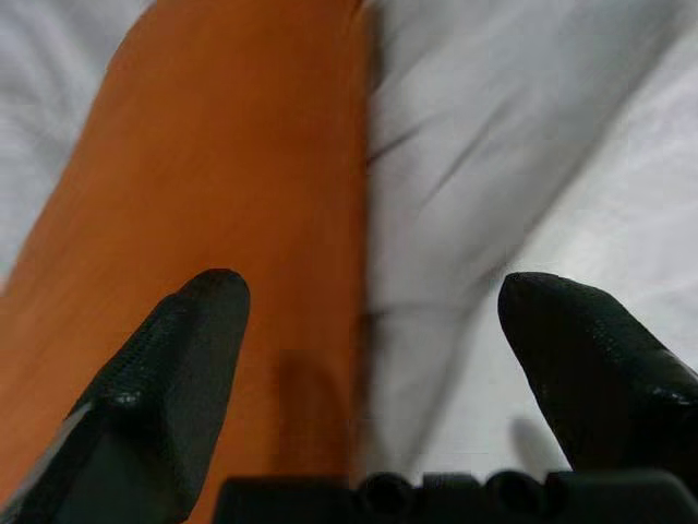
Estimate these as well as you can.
Q: If I'm looking through this camera, how far away is the spot at (278, 448) in mm? Format: JSON
A: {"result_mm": 132}
Q: Do you think the spot at (298, 229) or the spot at (321, 97) is closer to the camera? Format: JSON
A: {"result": "spot at (298, 229)"}
Q: what is distance of the pillow near (219, 186) to the camera
(in mm) Format: JSON
A: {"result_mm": 171}
Q: What's the depth to the spot at (525, 174) in mm? Format: JSON
A: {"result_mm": 219}
